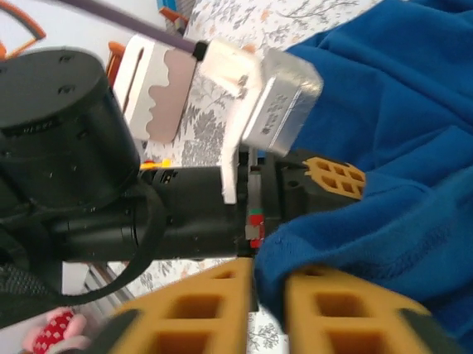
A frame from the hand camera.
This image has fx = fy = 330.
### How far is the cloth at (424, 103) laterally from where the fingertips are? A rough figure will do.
Roughly 12 cm right.

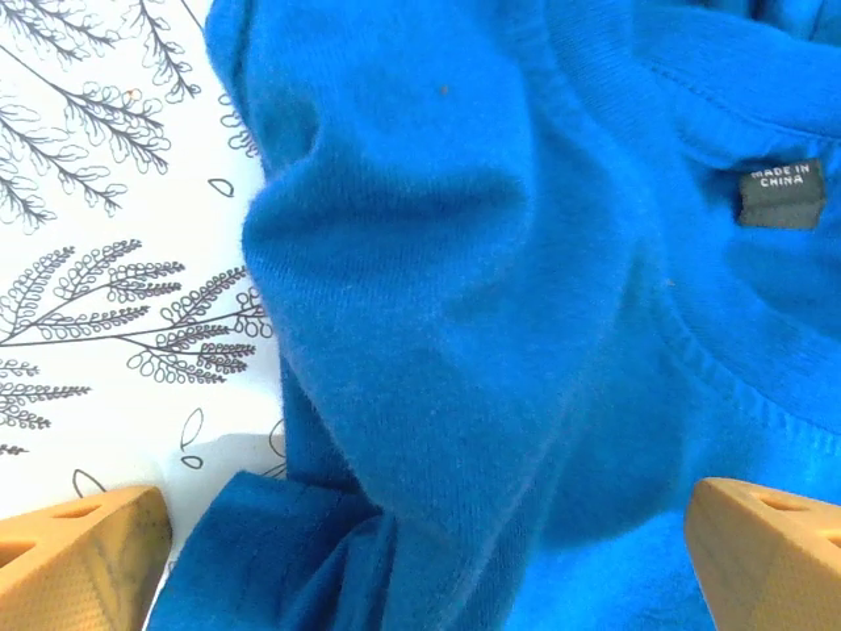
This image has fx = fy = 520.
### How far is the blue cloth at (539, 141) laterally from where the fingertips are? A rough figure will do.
Roughly 2 cm right.

